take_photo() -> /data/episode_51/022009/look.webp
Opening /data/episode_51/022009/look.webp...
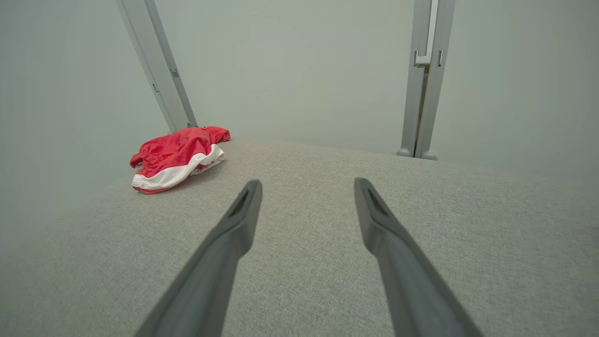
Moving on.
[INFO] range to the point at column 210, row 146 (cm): 43
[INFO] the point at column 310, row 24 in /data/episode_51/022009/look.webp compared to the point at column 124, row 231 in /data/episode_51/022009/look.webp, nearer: point at column 124, row 231 in /data/episode_51/022009/look.webp
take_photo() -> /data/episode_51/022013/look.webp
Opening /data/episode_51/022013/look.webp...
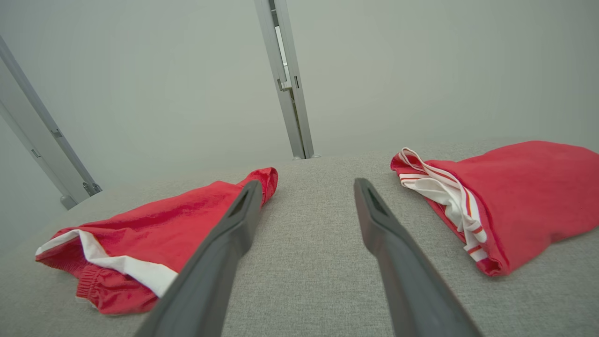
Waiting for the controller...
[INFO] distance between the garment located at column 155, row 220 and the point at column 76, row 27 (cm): 86
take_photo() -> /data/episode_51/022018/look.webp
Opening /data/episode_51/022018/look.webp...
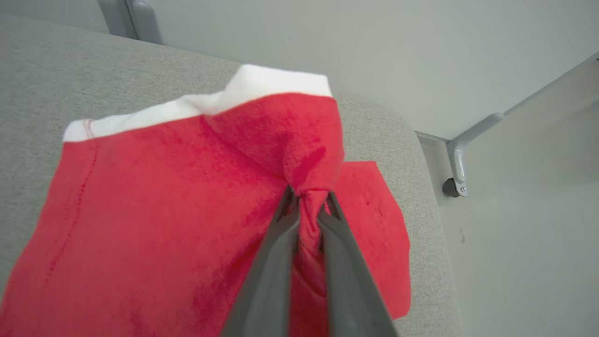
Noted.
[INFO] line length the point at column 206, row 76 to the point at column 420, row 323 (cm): 33
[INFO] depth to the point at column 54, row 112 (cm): 18
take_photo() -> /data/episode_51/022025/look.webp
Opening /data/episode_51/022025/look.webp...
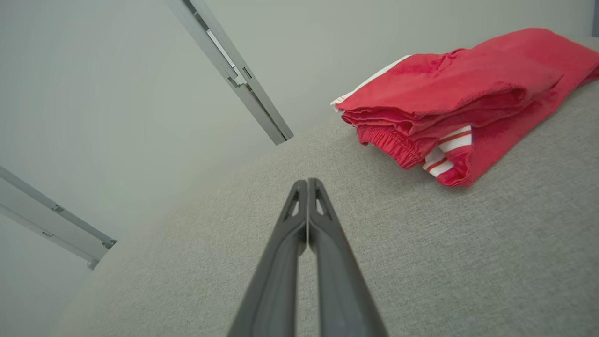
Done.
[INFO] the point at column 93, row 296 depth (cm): 43
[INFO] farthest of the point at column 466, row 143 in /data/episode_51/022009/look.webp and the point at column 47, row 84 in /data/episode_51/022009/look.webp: point at column 47, row 84 in /data/episode_51/022009/look.webp
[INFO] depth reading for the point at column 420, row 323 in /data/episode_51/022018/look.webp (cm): 21
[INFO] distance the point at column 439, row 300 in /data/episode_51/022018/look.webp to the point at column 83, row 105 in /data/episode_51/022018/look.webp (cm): 37
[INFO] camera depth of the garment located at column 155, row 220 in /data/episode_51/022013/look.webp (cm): 32
